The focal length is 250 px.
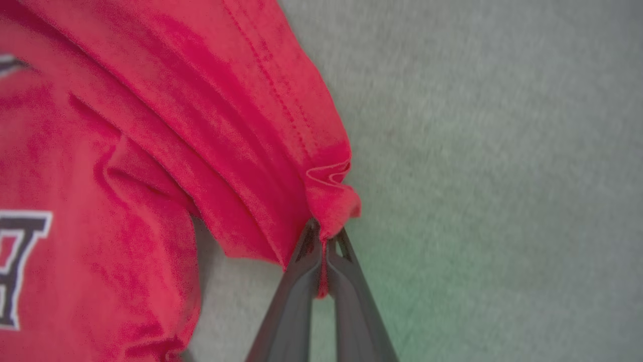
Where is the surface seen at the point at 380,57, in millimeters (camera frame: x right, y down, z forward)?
(26, -53, 107)

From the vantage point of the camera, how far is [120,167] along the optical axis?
9.3 centimetres

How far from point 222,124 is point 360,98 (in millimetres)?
58

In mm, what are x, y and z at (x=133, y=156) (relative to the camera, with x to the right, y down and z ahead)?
(-71, -9, 94)

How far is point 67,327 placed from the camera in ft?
0.334

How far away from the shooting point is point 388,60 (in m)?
0.108

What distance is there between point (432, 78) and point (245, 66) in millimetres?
79

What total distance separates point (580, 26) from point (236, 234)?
190 mm

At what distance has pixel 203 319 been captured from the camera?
0.368 feet

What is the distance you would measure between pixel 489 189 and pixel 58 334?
0.202 metres

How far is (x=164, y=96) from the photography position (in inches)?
3.70

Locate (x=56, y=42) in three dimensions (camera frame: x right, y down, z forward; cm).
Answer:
(-10.4, -5.4, 9.3)

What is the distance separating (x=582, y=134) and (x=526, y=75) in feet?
0.136

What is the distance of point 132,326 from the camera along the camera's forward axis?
10.1 centimetres

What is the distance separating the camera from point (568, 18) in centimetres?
11.5

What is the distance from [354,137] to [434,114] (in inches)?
1.47

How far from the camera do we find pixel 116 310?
101 mm

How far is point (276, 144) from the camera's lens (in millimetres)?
99
